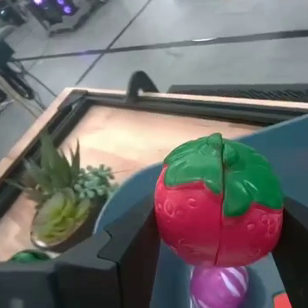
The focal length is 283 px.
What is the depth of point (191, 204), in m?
0.079
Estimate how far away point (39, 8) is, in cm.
435.0
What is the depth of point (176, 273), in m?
0.275
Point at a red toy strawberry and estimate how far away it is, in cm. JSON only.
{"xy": [217, 202], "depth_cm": 7.8}
